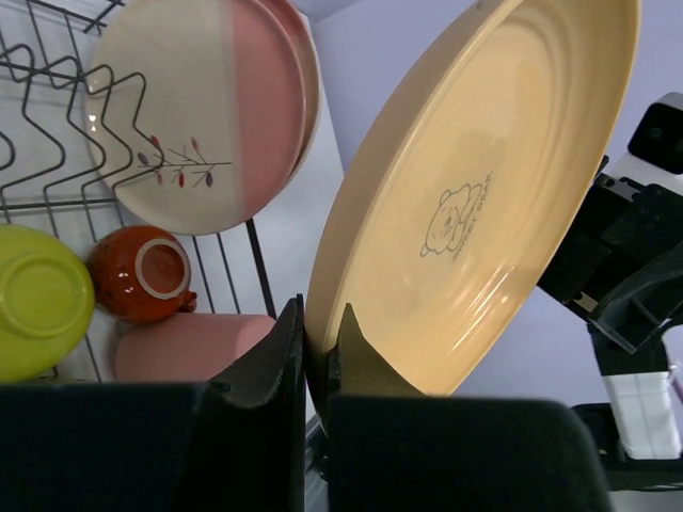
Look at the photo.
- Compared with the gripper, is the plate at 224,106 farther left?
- yes
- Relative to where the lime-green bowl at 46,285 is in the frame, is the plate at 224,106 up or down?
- up
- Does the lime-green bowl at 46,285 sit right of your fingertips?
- no
